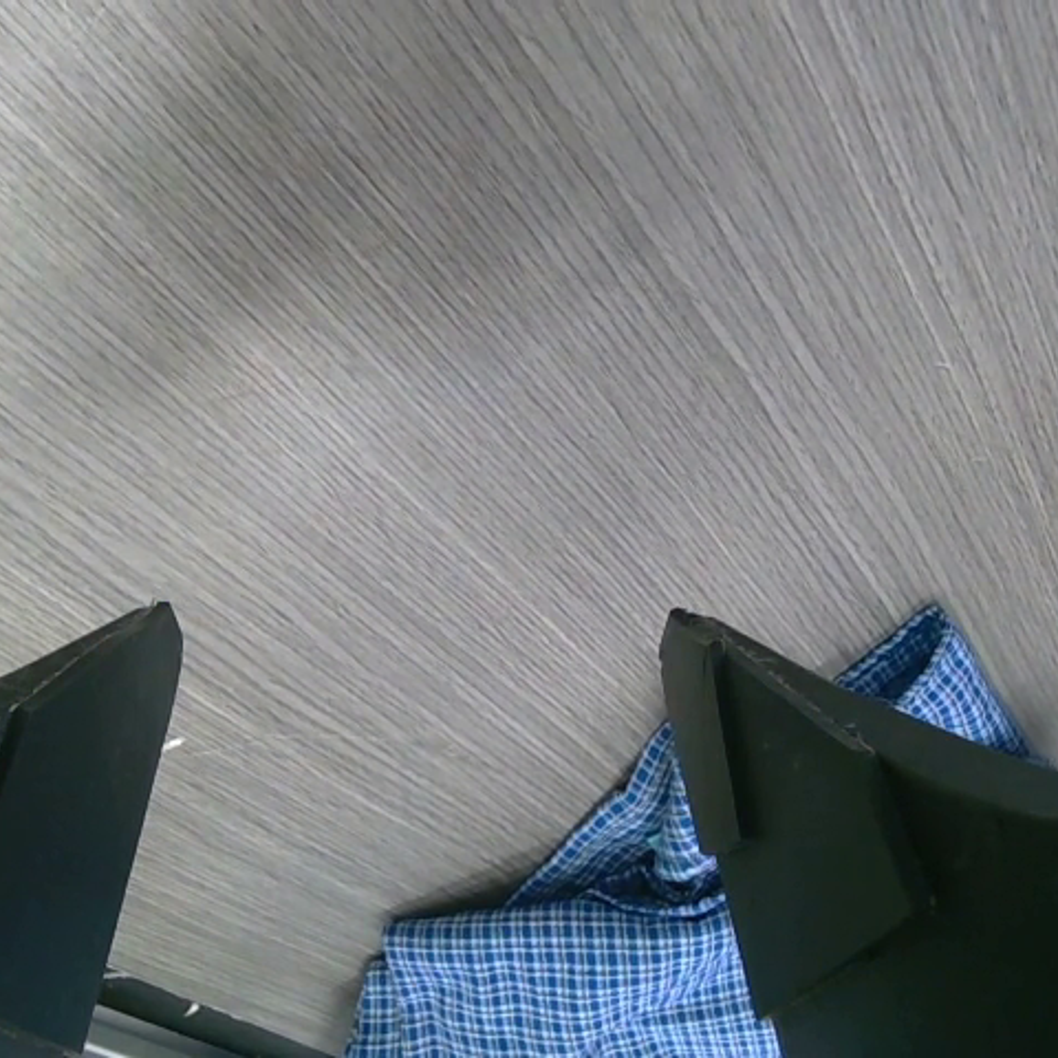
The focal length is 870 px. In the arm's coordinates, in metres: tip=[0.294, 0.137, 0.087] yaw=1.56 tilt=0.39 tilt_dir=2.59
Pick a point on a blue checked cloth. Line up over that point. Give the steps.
Blue checked cloth: pixel (607, 959)
Spot straight below the gripper: (363, 449)
Error right in the picture: about 0.071 m
Error up in the picture: about -0.181 m
Picture right, in the arm's axes = (cos(yaw), sin(yaw)) = (cos(1.56), sin(1.56)) = (0.011, 1.000)
Picture up, in the arm's axes = (-sin(yaw), cos(yaw)) = (-1.000, 0.011)
Move = error right * picture right + error up * picture up = 0.071 * (0.011, 1.000) + (-0.181) * (-1.000, 0.011) = (0.182, 0.069) m
New position = tip + move = (0.294, 0.137) + (0.182, 0.069) = (0.476, 0.206) m
Length of the move = sqrt(0.182^2 + 0.069^2) = 0.195 m
Lined up before the move (within 0.02 m)? 0.195 >= 0.02, so no
